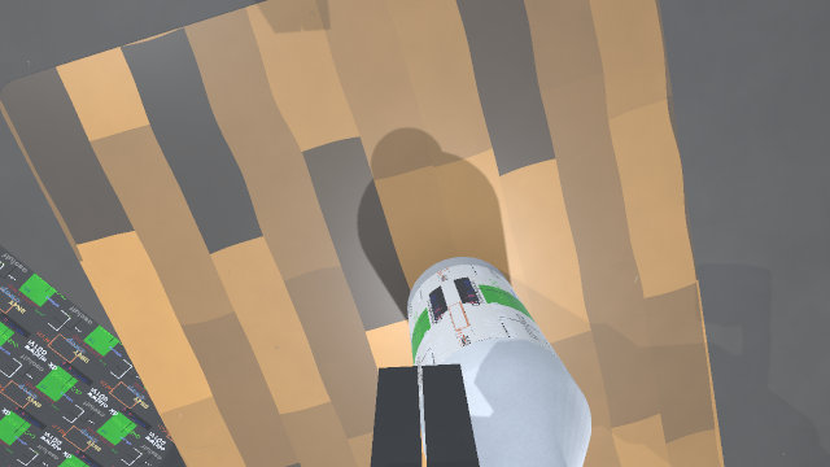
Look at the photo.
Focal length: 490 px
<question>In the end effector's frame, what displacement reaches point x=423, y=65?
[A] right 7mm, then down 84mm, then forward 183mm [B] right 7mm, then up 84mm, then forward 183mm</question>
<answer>[B]</answer>
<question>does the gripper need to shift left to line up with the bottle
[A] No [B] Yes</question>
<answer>[A]</answer>
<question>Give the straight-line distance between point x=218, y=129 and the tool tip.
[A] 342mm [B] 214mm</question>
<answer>[B]</answer>
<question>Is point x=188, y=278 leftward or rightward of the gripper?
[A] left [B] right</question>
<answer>[A]</answer>
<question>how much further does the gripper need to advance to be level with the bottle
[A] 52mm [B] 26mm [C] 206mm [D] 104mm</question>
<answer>[A]</answer>
